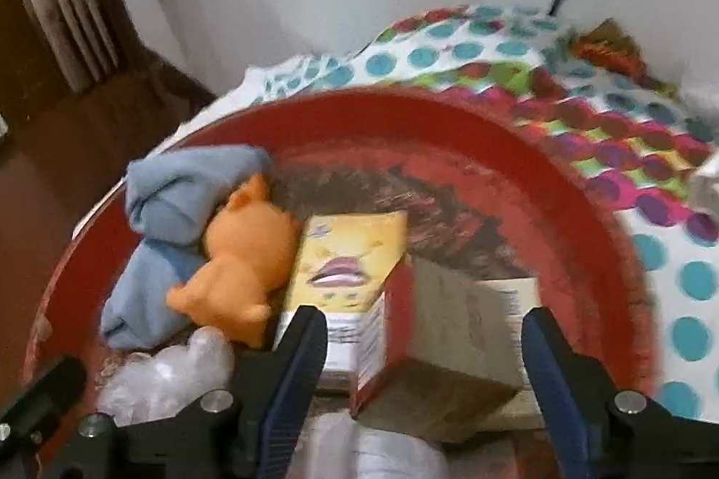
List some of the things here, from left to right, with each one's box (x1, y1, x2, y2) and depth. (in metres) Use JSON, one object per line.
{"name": "crumpled clear plastic bag", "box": [97, 327, 235, 427], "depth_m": 0.152}
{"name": "blue-gray cloth", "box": [100, 240, 204, 350], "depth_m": 0.182}
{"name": "blue-gray cloth", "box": [125, 145, 269, 246], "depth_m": 0.200}
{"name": "orange toy", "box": [166, 173, 300, 348], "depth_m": 0.203}
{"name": "yellow box", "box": [278, 212, 407, 390], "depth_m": 0.205}

